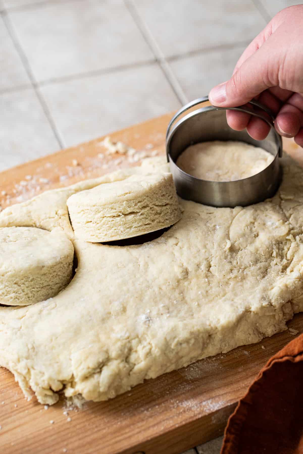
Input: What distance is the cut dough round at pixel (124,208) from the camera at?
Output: 0.406 m
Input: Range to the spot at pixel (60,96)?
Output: 0.646 m
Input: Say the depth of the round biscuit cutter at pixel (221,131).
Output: 0.475 m
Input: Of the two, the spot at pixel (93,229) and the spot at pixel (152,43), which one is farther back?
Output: The spot at pixel (152,43)
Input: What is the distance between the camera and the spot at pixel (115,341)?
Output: 0.384 m
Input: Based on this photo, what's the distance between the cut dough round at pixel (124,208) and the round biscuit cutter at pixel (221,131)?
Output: 0.107 m
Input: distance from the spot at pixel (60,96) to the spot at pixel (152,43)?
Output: 0.120 m
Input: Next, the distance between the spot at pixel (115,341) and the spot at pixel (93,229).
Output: 0.070 m
